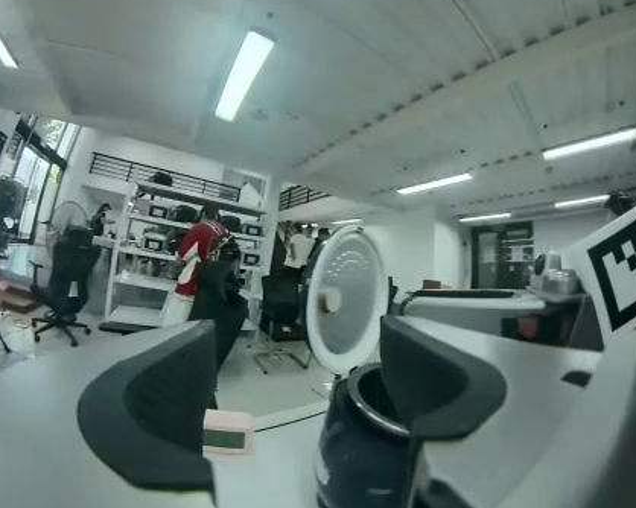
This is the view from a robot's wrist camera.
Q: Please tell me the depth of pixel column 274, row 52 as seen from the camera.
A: 146.8 centimetres, roughly.
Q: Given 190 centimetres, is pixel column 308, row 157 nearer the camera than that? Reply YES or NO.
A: NO
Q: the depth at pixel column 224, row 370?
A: Roughly 213.7 centimetres.
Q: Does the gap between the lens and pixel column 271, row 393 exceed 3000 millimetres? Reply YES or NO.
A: NO
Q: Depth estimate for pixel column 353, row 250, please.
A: 43.5 centimetres, roughly.
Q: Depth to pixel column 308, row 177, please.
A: Depth: 411.1 centimetres.
